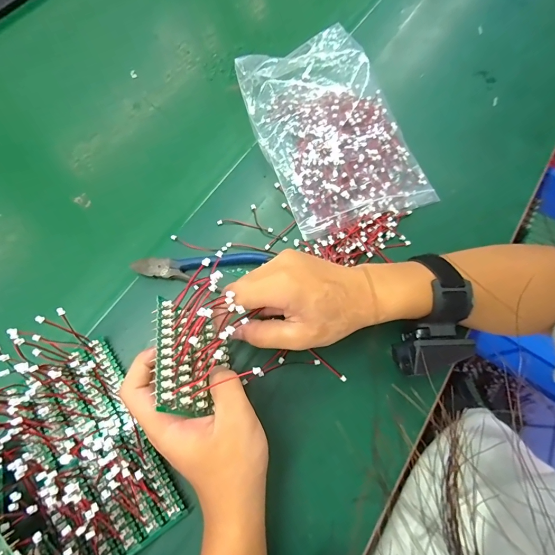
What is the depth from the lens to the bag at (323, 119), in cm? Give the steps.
Edges: (319, 32), (405, 212)
Real size parallel to the image plane ≈ 22.2 cm
Apparent size = √((405 − 319)² + (212 − 32)²) = 199 px
Focal length ≈ 350 px
Distance = focal length × real size ÷ apparent size = 350 × 22.2 ÷ 199 = 39.0 cm
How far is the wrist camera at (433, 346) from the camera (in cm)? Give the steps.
Edges: (403, 373), (472, 339)
Real size parallel to the image plane ≈ 6.6 cm
Apparent size = √((472 − 403)² + (373 − 339)²) = 77 px
Distance = focal length × real size ÷ apparent size = 350 × 6.6 ÷ 77 = 30.0 cm
